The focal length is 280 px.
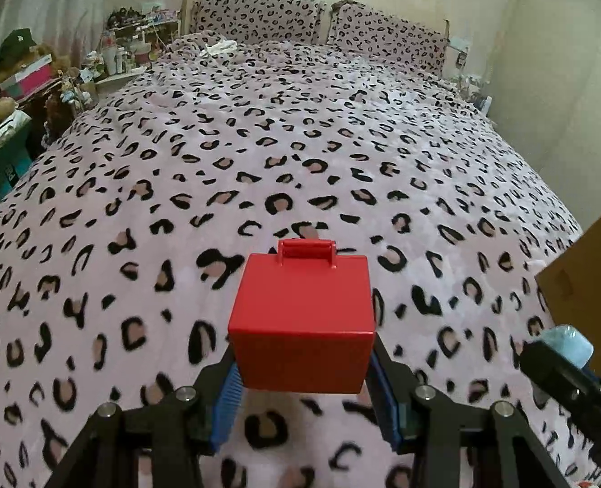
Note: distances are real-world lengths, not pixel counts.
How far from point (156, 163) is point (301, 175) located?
21.2 centimetres

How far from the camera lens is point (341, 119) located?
512 mm

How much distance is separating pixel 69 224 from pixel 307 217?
1.015 feet

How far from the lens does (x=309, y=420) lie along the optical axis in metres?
0.183

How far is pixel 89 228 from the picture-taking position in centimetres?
26.7

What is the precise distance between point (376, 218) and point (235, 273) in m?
0.178

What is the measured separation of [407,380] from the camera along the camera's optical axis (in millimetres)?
79

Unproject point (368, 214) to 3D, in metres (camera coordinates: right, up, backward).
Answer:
(0.082, 0.036, -0.327)

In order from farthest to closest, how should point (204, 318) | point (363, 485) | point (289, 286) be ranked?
point (204, 318) → point (363, 485) → point (289, 286)

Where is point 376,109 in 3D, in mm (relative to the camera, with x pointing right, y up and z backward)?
(186, 340, -618)

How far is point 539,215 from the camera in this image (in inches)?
16.12

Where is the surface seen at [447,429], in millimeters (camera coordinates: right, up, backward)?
(39, -48, -54)

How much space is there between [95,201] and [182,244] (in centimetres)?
16.6

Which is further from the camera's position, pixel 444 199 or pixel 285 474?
pixel 444 199

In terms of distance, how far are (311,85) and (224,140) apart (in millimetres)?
403

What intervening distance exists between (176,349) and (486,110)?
203.9 centimetres

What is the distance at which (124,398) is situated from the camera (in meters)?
0.170

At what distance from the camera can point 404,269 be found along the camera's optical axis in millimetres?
280

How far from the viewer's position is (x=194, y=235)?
0.280 metres

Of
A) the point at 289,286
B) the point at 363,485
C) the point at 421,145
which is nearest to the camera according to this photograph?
the point at 289,286

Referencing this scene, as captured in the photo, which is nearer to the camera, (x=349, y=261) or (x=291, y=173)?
(x=349, y=261)

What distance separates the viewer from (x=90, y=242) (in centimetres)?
25.5

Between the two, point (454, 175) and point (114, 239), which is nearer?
point (114, 239)
